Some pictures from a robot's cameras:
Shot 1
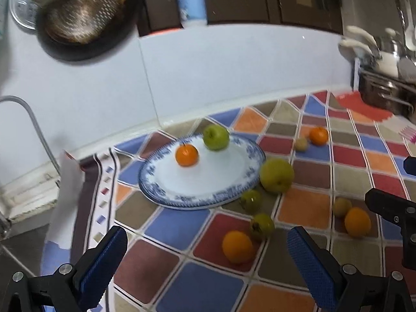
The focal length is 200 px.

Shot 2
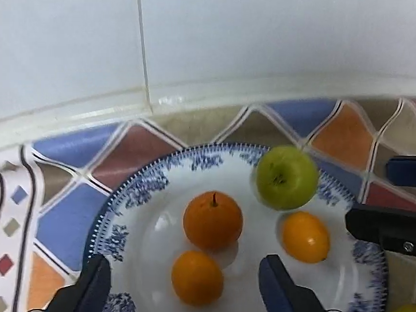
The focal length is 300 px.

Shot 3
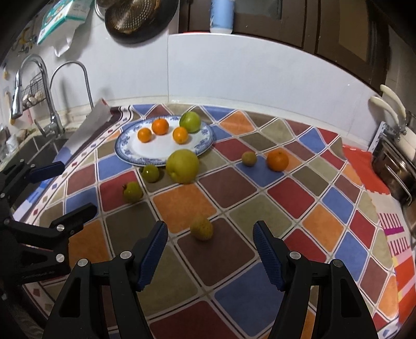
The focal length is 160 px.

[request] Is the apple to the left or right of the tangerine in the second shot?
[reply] right
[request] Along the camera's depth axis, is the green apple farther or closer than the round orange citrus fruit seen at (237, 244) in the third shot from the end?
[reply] farther
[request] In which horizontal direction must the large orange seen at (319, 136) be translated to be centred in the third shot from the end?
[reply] left
